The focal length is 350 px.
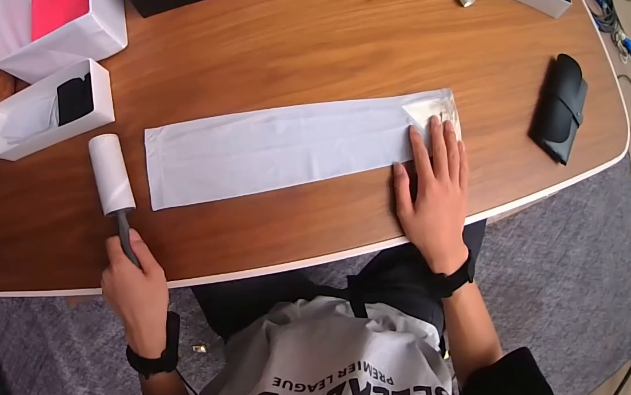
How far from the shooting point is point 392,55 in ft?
1.484

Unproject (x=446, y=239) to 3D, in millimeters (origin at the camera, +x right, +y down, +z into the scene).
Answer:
(160, 53, 404)

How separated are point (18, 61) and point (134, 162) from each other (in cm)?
24.8

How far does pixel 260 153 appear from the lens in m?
0.439

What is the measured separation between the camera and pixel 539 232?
113.1 cm

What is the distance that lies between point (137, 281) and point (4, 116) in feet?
1.199

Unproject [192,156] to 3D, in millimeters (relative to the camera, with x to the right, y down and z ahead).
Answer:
(-158, -53, 434)

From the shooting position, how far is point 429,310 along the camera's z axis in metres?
0.587

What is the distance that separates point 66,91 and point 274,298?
19.78 inches

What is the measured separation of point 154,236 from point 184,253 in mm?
47

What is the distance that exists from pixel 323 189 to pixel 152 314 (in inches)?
10.22

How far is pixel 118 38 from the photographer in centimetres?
41.5

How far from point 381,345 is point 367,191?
190 millimetres

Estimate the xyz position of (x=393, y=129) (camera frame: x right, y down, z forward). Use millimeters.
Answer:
(104, -86, 446)

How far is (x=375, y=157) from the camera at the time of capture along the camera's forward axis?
0.445 metres

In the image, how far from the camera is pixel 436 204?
40.9cm

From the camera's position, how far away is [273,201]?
44.6 cm

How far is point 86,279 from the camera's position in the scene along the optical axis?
0.461 meters
